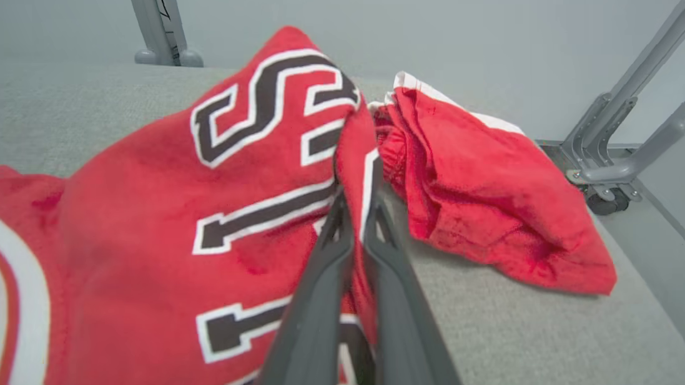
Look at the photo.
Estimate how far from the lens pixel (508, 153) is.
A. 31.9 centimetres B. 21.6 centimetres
B.
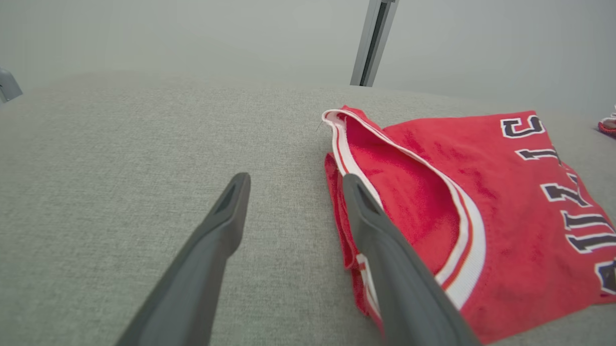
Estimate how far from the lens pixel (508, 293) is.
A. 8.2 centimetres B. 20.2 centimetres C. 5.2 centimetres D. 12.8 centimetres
D.
